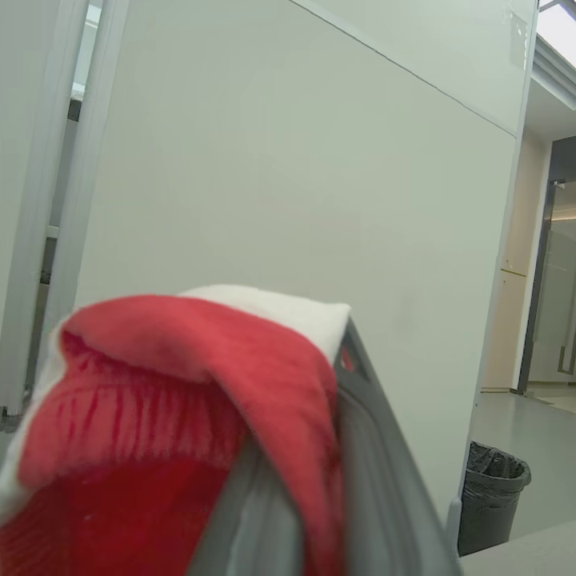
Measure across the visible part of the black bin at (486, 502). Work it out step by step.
Physical size ≈ 14.9 cm
Opposite edges: (462, 498), (515, 507)
Size in pixels = √((515 − 462)² + (507 − 498)²) = 54 px
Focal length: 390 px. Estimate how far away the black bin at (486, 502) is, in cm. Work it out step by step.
Distance = focal length × physical size / size in pixels = 390 × 14.9 / 54 = 107.6 cm
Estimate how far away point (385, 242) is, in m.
0.868
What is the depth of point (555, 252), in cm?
396.2
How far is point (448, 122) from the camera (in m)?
0.945
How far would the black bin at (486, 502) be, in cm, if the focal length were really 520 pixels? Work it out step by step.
Distance = focal length × physical size / size in pixels = 520 × 14.9 / 54 = 143.5 cm
